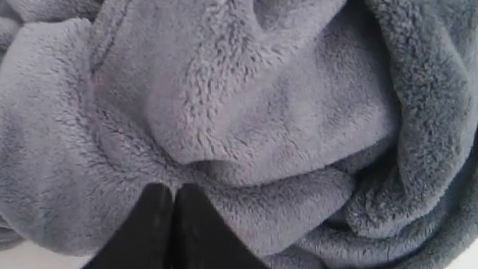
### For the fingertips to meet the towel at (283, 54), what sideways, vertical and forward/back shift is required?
right: 3.3 cm / up: 3.7 cm / forward: 4.0 cm

